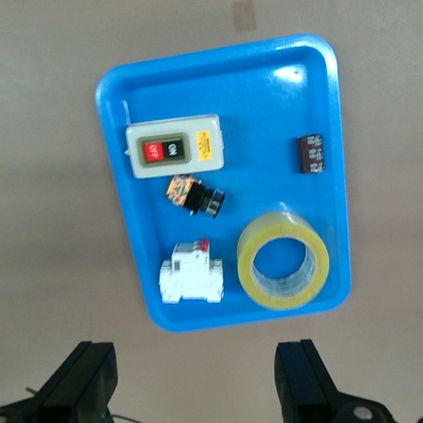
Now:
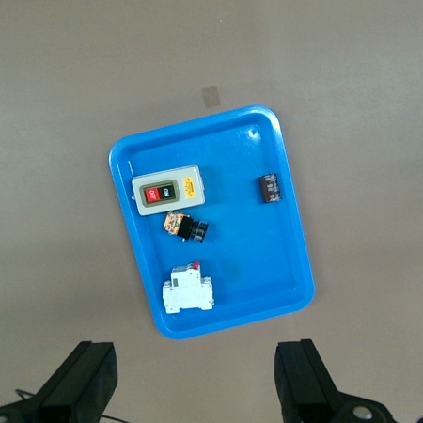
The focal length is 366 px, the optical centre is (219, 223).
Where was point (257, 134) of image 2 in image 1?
[302, 78]
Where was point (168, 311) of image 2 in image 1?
[165, 300]
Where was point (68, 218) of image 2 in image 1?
[42, 172]
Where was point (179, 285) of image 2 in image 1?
[181, 269]
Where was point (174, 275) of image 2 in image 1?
[176, 257]
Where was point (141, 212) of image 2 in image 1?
[137, 174]
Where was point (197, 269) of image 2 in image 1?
[206, 251]
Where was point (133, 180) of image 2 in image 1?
[129, 128]
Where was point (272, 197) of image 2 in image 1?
[313, 167]
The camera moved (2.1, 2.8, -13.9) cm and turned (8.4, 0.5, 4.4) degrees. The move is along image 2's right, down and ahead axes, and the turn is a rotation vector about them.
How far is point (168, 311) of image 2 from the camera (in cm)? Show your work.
Match in image 1: (165, 300)
Lens distortion: small
With the camera's turn undone = (165, 300) rotated by (-8.4, -0.5, -4.4) degrees = (168, 363)
Shift in y = 363 - 311 = 52 px
Pixels from centre = 363 - 223 = 140 px
Depth = (focal length * move down - pixels from centre * move ahead) / shift = (366 * 2.8 - 140 * (-13.9)) / 52 = (1024.8 - (-1946)) / 52 = 2970.8 / 52 = 57.1 cm
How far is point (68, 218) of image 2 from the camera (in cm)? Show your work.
Match in image 1: (42, 172)
Lens distortion: small
With the camera's turn undone = (42, 172) rotated by (-8.4, -0.5, -4.4) degrees = (38, 240)
Shift in x = 38 - 68 = -30 px
Pixels from centre = 38 - 219 = -181 px
Depth = (focal length * move right - pixels from centre * move ahead) / shift = (366 * 2.1 - (-181) * (-13.9)) / (-30) = (768.6 - 2515.9) / (-30) = -1747.3 / (-30) = 58.2 cm
